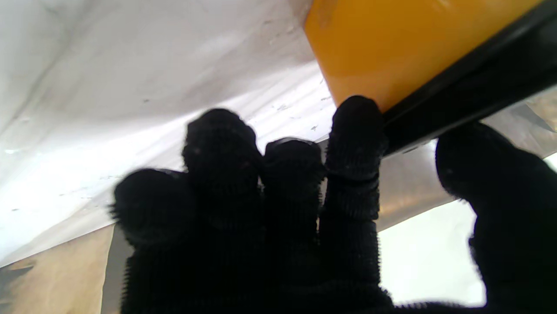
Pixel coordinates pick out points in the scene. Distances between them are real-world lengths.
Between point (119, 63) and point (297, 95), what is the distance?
0.417ft

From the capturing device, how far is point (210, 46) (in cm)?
10.4

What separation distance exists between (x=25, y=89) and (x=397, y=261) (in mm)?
470

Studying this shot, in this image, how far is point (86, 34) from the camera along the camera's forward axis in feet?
0.251

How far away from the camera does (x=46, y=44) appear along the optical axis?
7.4 centimetres

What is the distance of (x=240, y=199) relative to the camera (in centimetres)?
8.3

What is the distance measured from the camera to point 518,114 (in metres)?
0.492

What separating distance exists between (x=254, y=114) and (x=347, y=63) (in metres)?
0.103

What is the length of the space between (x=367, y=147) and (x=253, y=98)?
100mm

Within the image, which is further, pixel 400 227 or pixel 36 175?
pixel 400 227

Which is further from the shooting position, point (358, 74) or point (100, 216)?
point (100, 216)

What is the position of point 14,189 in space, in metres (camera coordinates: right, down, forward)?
(-0.172, 0.021, 0.152)

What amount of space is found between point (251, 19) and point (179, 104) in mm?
66

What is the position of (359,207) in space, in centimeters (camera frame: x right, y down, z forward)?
(3.4, 2.1, 10.0)

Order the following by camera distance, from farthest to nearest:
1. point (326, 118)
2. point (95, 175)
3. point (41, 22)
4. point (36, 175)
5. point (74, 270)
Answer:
1. point (74, 270)
2. point (326, 118)
3. point (95, 175)
4. point (36, 175)
5. point (41, 22)

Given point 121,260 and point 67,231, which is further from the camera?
point 121,260

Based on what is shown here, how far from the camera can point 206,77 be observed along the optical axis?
12.4cm

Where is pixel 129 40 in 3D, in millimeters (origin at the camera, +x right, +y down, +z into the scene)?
(-53, -42, 85)

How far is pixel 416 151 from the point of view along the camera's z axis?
1.473 feet

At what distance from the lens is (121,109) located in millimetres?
120

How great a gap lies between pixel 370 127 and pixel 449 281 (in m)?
0.447

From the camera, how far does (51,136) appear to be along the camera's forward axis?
0.118 metres

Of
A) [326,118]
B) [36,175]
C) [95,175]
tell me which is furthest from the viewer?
[326,118]
